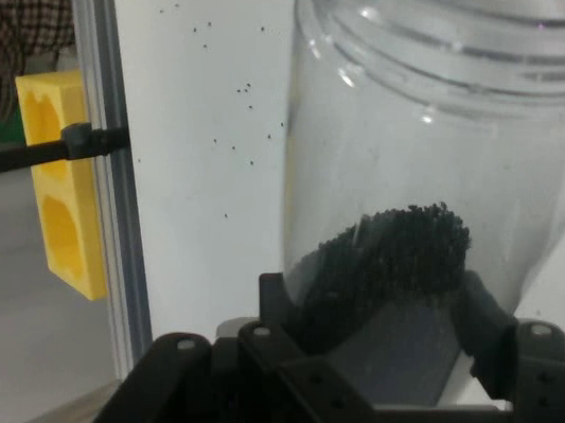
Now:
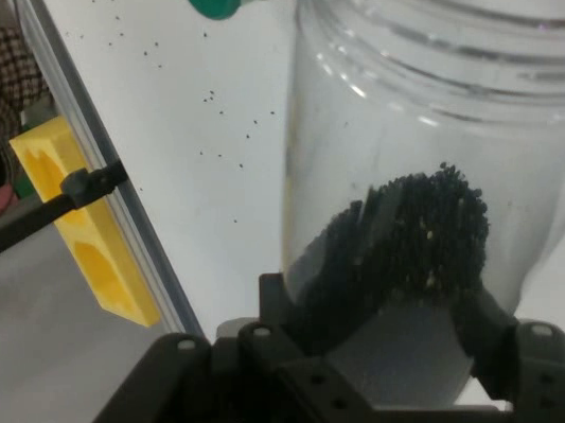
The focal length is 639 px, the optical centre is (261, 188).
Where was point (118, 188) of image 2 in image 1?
[111, 154]
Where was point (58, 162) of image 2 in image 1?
[59, 112]
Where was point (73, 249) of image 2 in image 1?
[41, 202]
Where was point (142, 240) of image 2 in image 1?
[116, 212]
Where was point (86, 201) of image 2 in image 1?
[82, 155]
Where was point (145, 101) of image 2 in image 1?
[177, 75]
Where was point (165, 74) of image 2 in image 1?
[207, 55]
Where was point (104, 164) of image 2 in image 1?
[104, 127]
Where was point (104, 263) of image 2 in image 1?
[67, 225]
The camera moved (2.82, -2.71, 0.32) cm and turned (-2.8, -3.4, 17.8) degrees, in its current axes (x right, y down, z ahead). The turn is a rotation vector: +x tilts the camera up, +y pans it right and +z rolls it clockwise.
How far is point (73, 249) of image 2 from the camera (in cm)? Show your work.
Same point in image 1: (41, 202)
Lens distortion: small
With the camera's turn undone = (41, 202) rotated by (2.8, 3.4, -17.8) degrees = (92, 231)
Disparity in x = 92 − 73 = 19 px
Pixels from centre = 92 − 261 = -169 px
Depth = (focal length × move right − pixels from centre × move ahead) ÷ disparity = (639 × 2.82 − (-169) × 0.32) ÷ 19 = (1801.98 − (-54.08)) ÷ 19 = 1856.06 ÷ 19 = 97.7 cm
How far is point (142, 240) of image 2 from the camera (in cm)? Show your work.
Same point in image 1: (116, 212)
Lens distortion: small
With the camera's turn undone = (116, 212) rotated by (2.8, 3.4, -17.8) degrees = (164, 218)
Disparity in x = 164 − 142 = 22 px
Pixels from centre = 164 − 261 = -97 px
Depth = (focal length × move right − pixels from centre × move ahead) ÷ disparity = (639 × 2.82 − (-97) × 0.32) ÷ 22 = (1801.98 − (-31.04)) ÷ 22 = 1833.02 ÷ 22 = 83.3 cm
